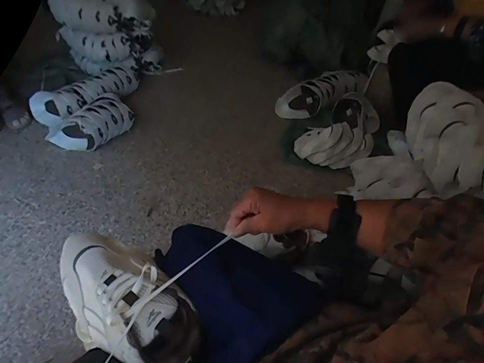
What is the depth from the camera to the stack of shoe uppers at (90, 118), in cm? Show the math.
Edges: (60, 147), (126, 105)
Real size parallel to the image plane ~ 33.0 cm
Size in pixels = sqrt((126 - 60)**2 + (147 - 105)**2) = 78 px
Focal length ~ 310 px
Distance = focal length * real size / size in pixels = 310 * 33.0 / 78 = 131.2 cm
